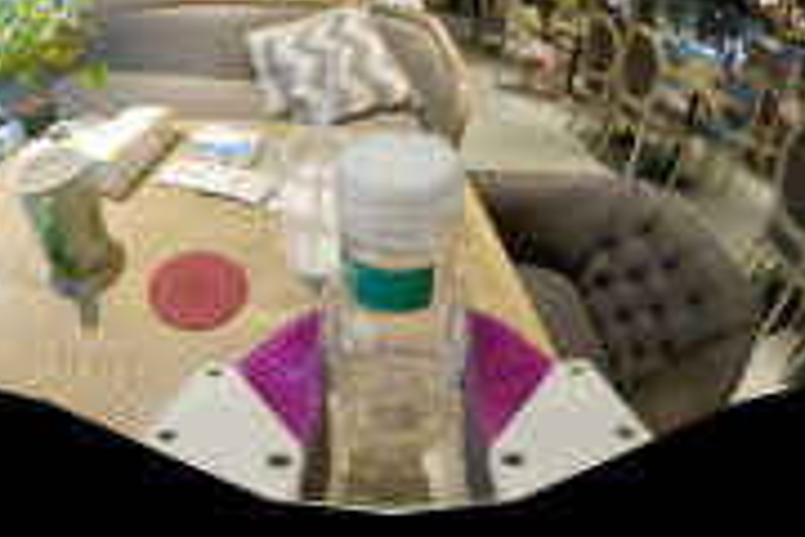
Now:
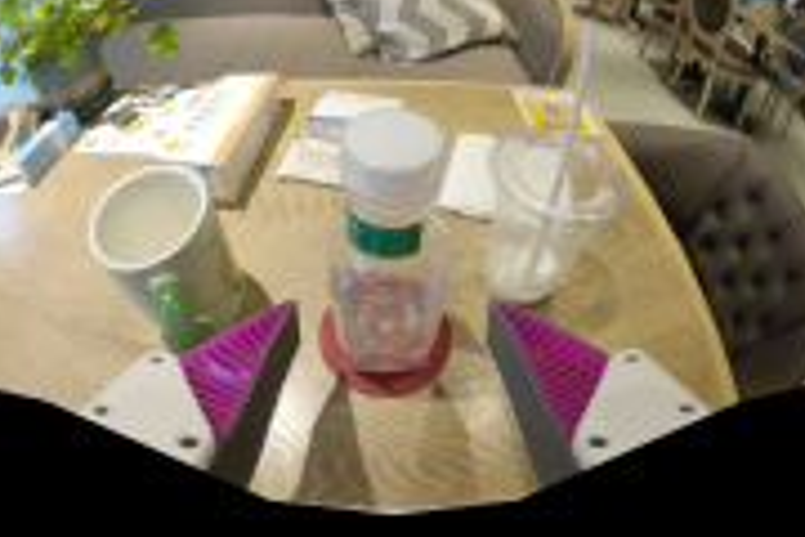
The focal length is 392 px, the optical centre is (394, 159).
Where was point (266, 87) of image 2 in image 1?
[159, 116]
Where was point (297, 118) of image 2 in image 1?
[183, 145]
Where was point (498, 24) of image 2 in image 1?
[404, 91]
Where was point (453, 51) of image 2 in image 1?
[358, 116]
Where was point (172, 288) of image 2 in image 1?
[51, 209]
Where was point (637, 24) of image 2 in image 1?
[570, 98]
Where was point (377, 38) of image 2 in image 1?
[290, 101]
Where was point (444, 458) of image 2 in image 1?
hidden
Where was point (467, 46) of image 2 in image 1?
[372, 112]
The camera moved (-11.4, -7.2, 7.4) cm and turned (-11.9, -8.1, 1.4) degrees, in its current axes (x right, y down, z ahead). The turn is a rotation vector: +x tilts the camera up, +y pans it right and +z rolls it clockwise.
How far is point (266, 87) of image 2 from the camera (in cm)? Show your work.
Match in image 1: (159, 116)
Lens distortion: too large to triangulate
Depth ~ 40.1 cm
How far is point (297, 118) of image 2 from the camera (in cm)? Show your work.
Match in image 1: (183, 145)
Lens distortion: too large to triangulate
Depth ~ 44.6 cm
